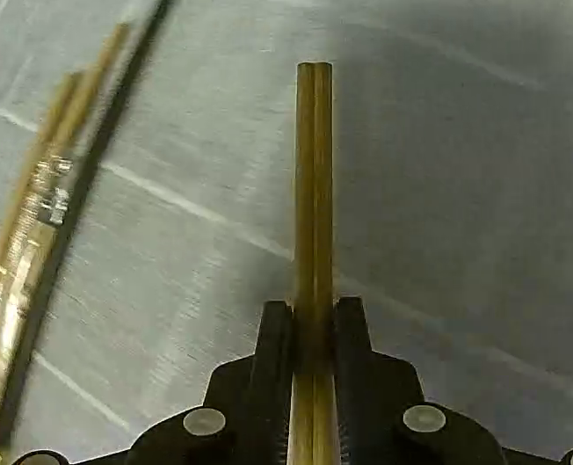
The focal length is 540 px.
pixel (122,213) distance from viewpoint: 16.6 cm
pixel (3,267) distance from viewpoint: 17.6 cm
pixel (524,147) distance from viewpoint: 13.5 cm
